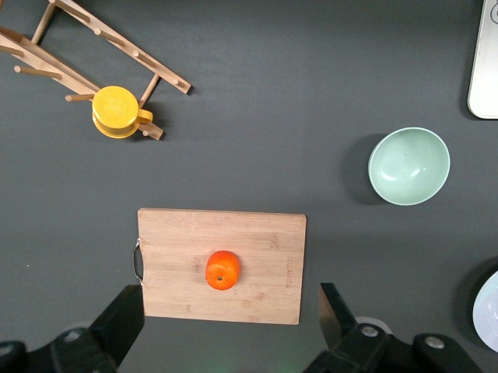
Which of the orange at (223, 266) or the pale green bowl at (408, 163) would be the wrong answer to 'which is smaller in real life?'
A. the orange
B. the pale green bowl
B.

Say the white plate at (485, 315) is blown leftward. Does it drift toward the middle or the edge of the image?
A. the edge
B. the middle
B.

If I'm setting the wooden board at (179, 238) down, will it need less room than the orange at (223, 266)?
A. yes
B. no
B.

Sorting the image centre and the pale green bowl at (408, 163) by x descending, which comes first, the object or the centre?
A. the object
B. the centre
A.

